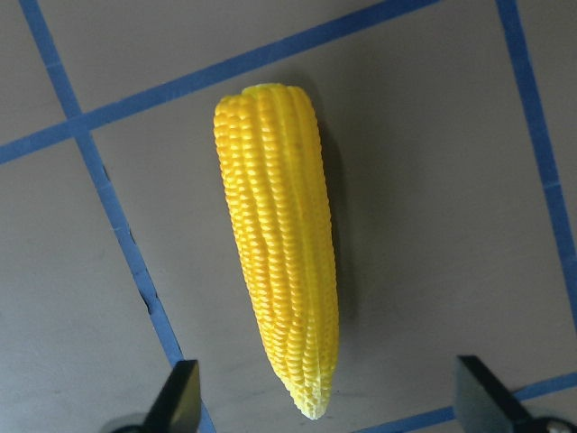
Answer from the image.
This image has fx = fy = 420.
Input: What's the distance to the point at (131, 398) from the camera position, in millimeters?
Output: 265 millimeters
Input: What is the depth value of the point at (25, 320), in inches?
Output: 10.1 inches
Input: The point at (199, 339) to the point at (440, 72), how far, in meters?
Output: 0.206 meters
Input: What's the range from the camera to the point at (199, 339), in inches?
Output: 10.0 inches
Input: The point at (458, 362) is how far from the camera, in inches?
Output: 5.6 inches
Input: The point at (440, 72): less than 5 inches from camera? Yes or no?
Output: no
